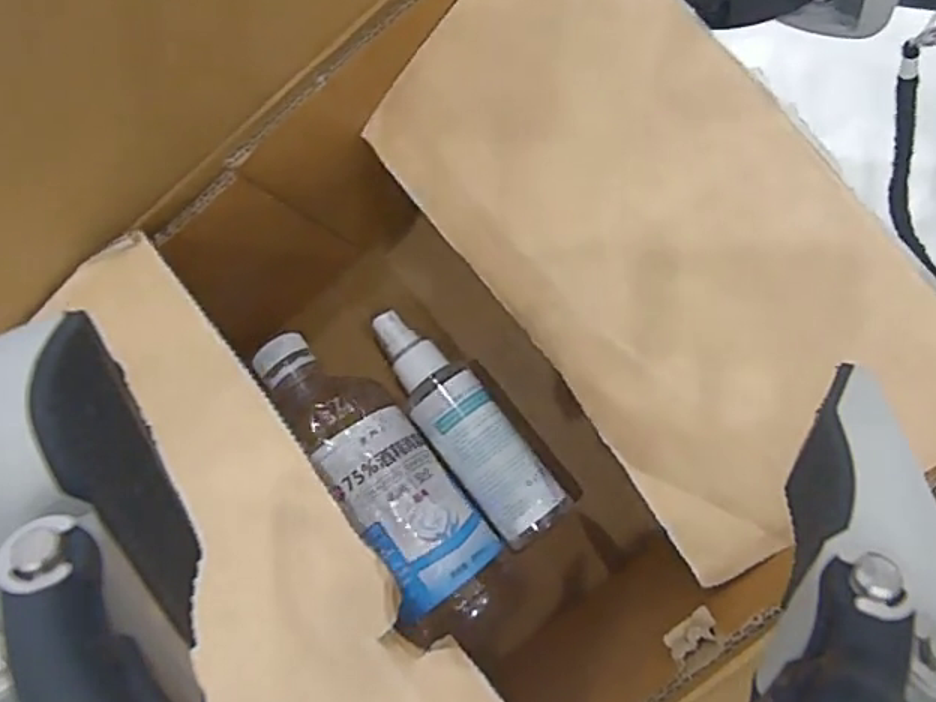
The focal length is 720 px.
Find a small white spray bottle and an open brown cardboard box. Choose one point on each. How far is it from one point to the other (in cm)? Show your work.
Small white spray bottle: at (471, 440), depth ~ 36.2 cm
Open brown cardboard box: at (666, 183), depth ~ 24.5 cm
Difference in the image plane ~ 12.4 cm
Depth difference = 36.2 - 24.5 = 11.7 cm
Straight-line distance = sqrt(difference in the image plane**2 + depth difference**2) = sqrt(12.4**2 + 11.7**2) = 17.0 cm
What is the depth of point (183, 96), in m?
0.219
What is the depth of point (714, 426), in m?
0.254
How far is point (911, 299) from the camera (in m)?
0.219
